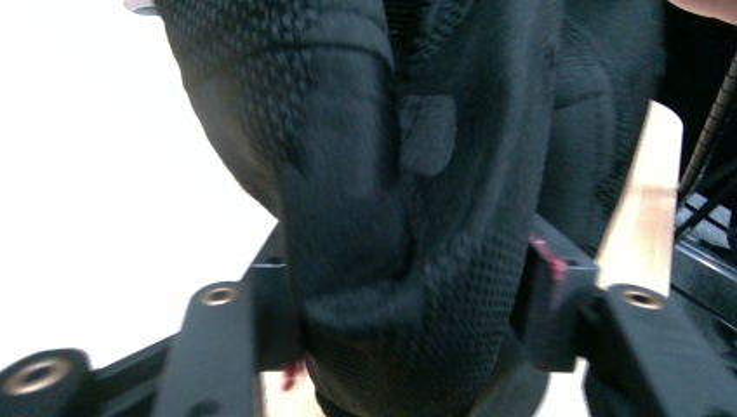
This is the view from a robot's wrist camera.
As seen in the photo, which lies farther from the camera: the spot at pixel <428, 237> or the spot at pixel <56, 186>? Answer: The spot at pixel <56, 186> is more distant.
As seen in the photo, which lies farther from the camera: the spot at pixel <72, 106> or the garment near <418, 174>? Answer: The spot at pixel <72, 106> is more distant.
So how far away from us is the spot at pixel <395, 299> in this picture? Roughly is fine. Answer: It's about 90 millimetres away.
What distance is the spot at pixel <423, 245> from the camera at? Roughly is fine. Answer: I'd estimate 92 millimetres.
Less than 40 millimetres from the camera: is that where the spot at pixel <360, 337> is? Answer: No
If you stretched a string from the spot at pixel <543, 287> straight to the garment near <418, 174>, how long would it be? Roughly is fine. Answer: Looks like 38 millimetres.
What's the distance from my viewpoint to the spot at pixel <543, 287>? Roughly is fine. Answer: It's 76 millimetres away.
